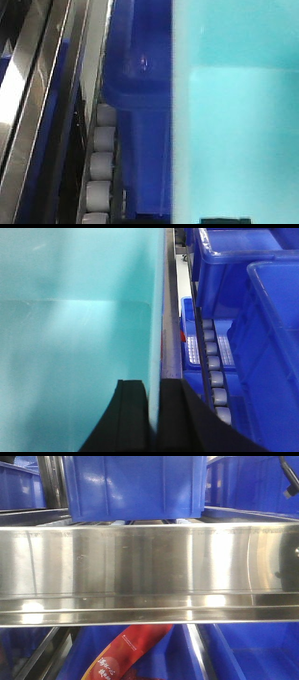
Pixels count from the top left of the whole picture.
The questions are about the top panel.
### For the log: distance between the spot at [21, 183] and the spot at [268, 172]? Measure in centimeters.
28.7 centimeters

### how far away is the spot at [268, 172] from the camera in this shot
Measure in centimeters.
21.5 centimeters

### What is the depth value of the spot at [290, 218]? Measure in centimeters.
20.9 centimeters

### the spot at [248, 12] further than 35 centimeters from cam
no

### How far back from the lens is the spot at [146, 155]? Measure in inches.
14.4 inches

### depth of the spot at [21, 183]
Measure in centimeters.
44.2 centimeters

